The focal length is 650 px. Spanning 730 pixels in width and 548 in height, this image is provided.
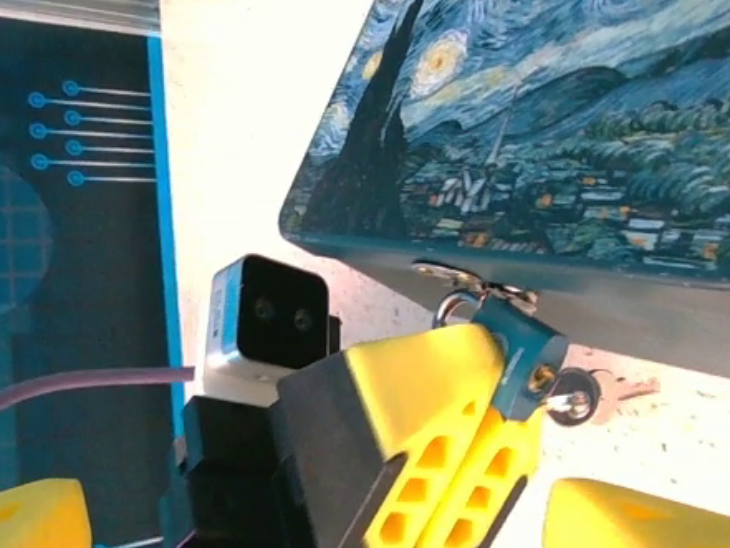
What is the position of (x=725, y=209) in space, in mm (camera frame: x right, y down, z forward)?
(65, -12, 123)

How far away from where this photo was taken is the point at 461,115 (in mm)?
190

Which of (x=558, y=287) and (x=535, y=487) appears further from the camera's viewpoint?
(x=535, y=487)

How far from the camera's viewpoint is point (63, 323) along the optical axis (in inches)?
27.71

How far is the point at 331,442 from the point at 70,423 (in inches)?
24.59

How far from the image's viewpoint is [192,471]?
0.187 m

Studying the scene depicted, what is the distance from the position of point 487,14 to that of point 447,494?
138 mm

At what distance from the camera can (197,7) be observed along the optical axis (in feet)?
2.063

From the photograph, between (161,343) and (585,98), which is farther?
(161,343)

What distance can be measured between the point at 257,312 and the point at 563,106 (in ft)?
0.414

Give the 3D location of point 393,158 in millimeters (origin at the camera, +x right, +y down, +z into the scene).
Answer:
(9, -37, 209)

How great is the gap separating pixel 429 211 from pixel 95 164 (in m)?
0.662

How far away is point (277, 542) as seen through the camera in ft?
0.606

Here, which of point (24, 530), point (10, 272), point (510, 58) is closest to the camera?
point (24, 530)

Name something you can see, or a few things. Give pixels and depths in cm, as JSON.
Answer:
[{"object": "key", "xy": [585, 396], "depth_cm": 27.0}, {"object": "padlock", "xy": [527, 365], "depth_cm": 16.4}, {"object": "painted box", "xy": [568, 83], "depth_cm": 16.2}]

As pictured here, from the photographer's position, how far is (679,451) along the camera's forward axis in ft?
0.794

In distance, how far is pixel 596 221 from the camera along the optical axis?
5.64 inches

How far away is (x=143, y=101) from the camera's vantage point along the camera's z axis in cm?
78.5
